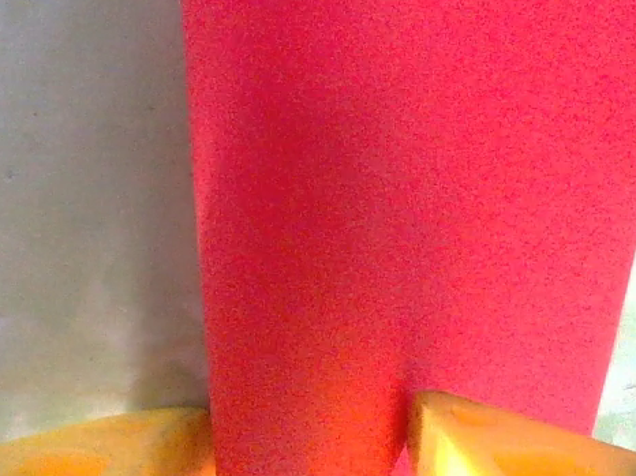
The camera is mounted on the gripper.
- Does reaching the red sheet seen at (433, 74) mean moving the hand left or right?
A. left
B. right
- B.
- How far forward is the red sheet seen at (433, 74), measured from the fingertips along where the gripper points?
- 1.1 centimeters
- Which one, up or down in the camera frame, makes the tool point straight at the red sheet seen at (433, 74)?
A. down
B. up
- B.
